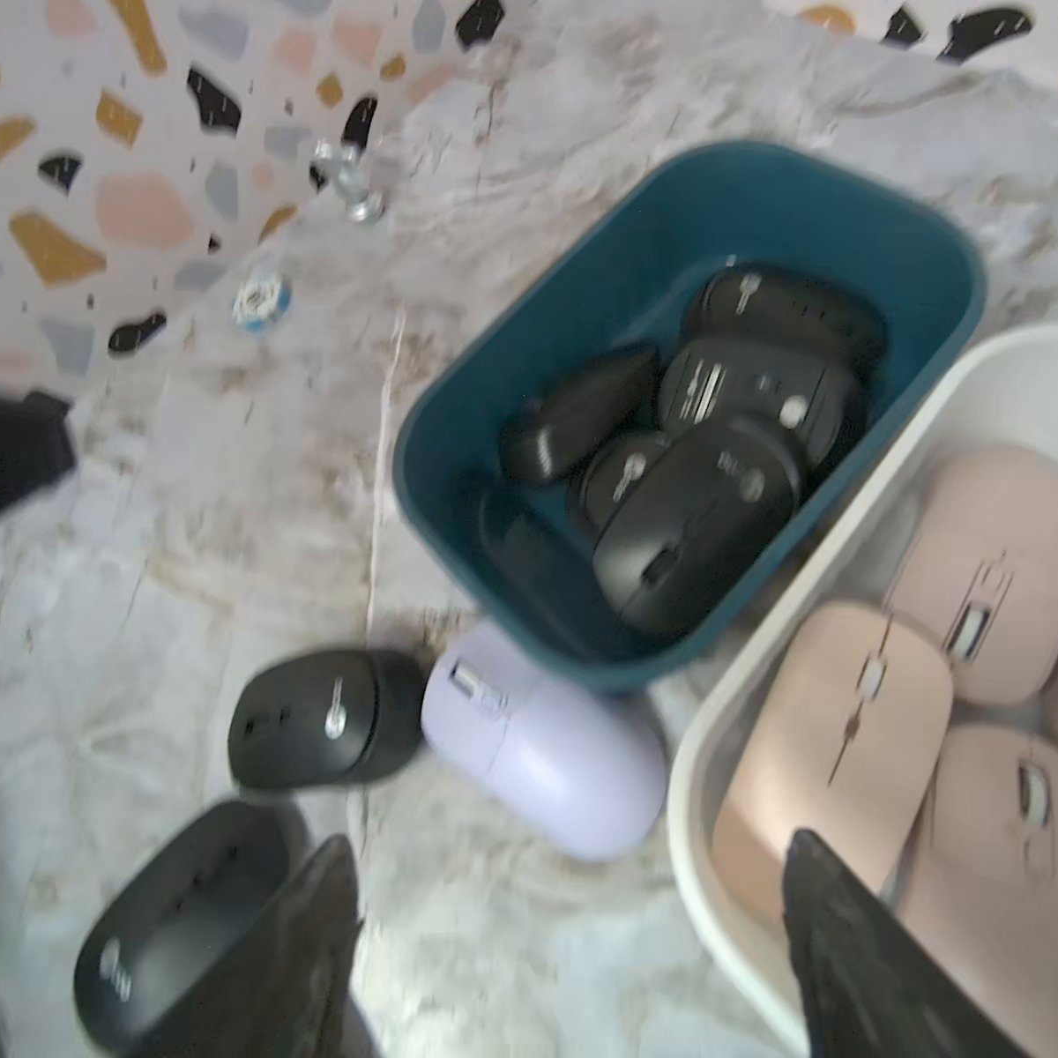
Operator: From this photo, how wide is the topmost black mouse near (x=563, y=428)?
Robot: Maybe 34 millimeters.
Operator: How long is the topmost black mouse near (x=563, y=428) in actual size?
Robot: My estimate is 89 millimeters.
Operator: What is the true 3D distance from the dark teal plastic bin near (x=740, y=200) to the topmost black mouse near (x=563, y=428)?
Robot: About 150 millimeters, straight-line.
